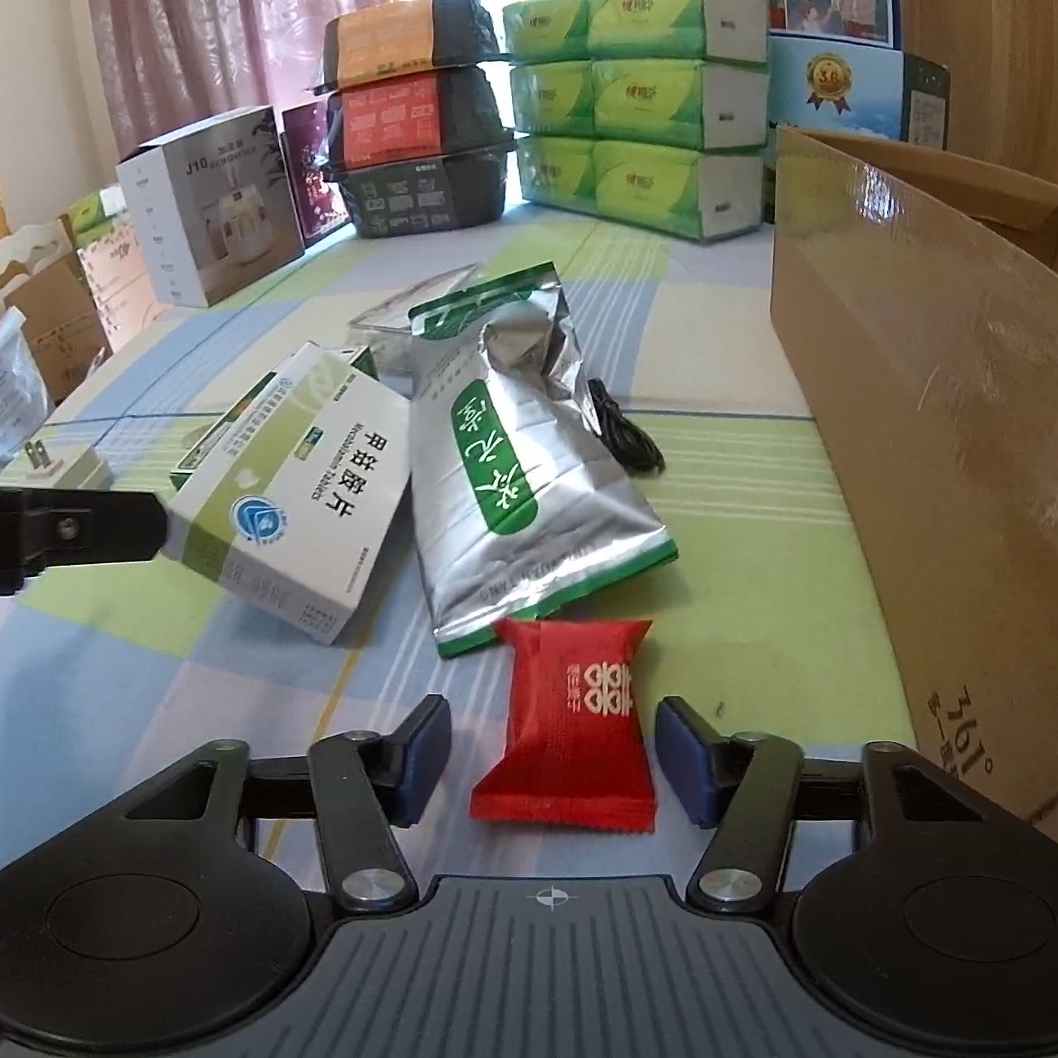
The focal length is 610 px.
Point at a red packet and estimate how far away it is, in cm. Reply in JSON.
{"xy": [574, 725], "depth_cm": 14.8}
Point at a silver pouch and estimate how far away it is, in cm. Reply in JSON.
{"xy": [504, 481], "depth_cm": 20.2}
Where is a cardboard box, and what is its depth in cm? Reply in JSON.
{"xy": [1001, 456], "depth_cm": 10.5}
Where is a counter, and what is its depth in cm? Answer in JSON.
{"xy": [106, 733], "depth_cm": 17.5}
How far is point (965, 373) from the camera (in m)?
0.12
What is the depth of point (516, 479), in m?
0.20
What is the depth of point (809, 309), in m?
0.25
